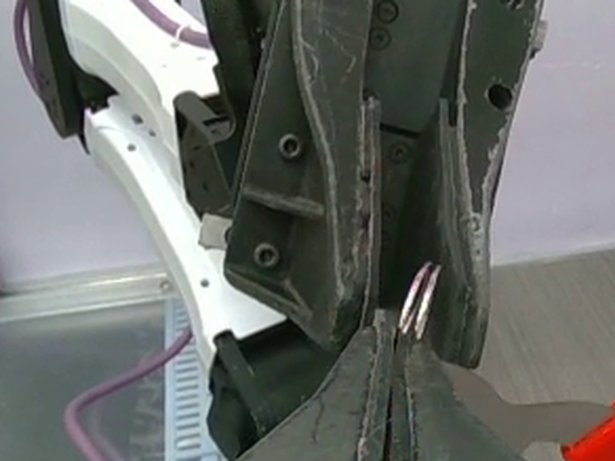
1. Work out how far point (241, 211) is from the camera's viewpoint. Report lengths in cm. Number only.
22.5
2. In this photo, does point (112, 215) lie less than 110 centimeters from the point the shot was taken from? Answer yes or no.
Yes.
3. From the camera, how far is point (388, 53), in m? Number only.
0.226
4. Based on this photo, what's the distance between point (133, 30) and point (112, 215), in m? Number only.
0.353
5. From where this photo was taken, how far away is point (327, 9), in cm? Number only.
20.9
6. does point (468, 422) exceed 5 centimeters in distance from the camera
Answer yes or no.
Yes.
